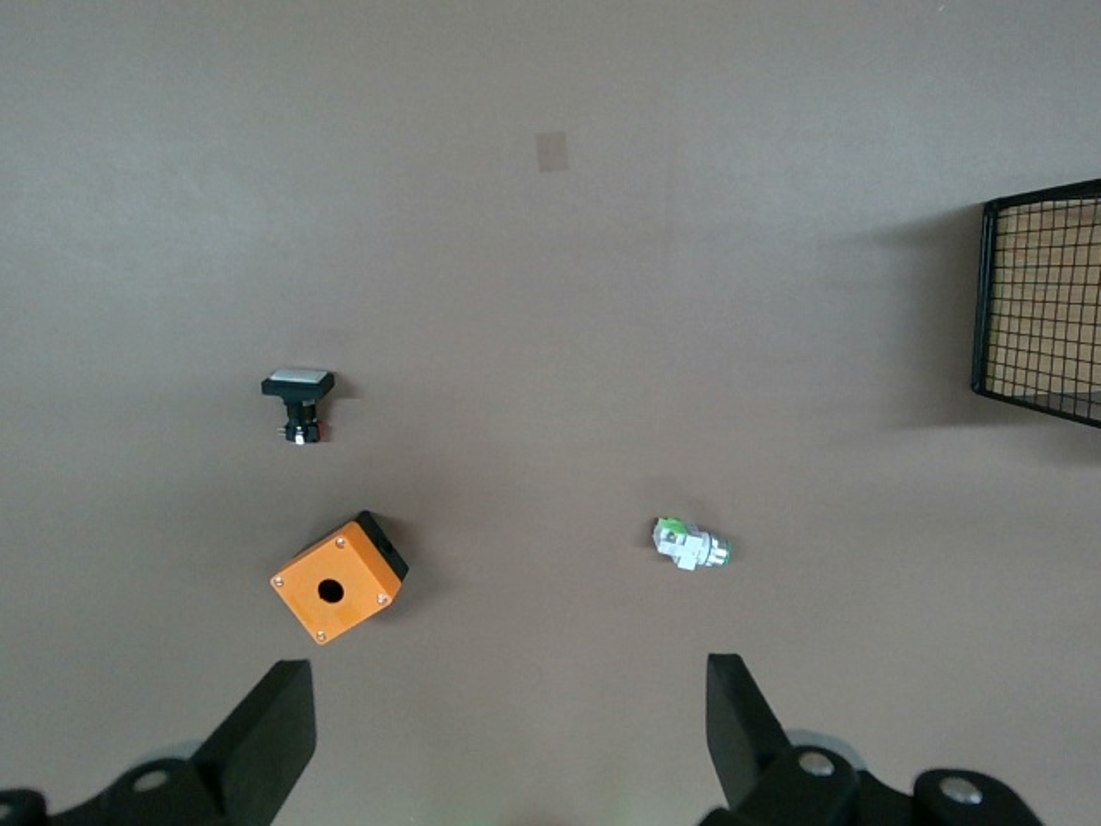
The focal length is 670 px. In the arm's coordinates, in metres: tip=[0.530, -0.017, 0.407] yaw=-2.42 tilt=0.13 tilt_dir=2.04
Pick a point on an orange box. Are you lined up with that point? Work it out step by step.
Orange box: at (346, 577)
Spot straight below the gripper: (559, 387)
Offset right in the picture ≈ -0.174 m
Offset up in the picture ≈ -0.142 m
Picture right, in the arm's axes = (cos(yaw), sin(yaw)) = (cos(-2.42), sin(-2.42)) = (-0.751, -0.661)
Picture up, in the arm's axes = (-sin(yaw), cos(yaw)) = (0.661, -0.751)
Move = offset right × picture right + offset up × picture up = -0.174 × (-0.751, -0.661) + (-0.142) × (0.661, -0.751) = (0.037, 0.222) m
Goal = tip + move = (0.530, -0.017) + (0.037, 0.222) = (0.567, 0.205) m
Length of the move = √(0.037² + 0.222²) = 0.225 m
Lined up (within 0.02 m)? 0.225 ≥ 0.02, so no
